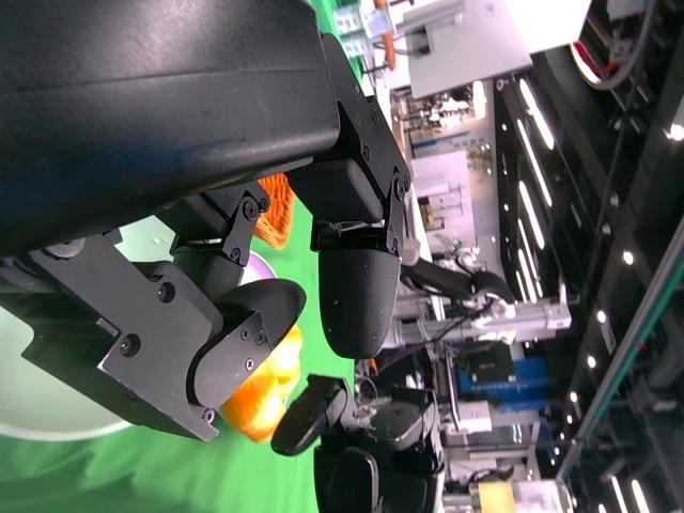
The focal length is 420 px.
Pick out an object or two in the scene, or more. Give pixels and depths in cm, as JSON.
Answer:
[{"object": "bread", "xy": [264, 401], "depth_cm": 36.9}]

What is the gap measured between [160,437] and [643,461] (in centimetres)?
697.0

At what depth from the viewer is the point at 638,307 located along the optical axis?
4.682m

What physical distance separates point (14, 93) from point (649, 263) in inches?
210.94

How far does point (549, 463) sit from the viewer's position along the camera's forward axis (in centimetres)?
571.0

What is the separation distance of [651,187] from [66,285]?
5029 mm

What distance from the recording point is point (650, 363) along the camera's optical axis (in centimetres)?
485.8

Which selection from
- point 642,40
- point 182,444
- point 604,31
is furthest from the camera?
point 604,31

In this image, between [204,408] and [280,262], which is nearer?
[204,408]

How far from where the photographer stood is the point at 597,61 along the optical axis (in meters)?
4.682

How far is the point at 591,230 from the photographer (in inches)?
214.96

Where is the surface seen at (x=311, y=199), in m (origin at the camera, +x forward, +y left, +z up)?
(0.122, 0.011, 0.017)

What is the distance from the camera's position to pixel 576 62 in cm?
490.2

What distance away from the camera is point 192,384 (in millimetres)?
87

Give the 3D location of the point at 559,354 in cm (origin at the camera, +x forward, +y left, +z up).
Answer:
(597.0, -303.4, -139.7)

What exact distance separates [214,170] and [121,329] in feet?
0.110

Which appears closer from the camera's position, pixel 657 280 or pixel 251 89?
pixel 251 89

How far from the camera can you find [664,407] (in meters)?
4.772
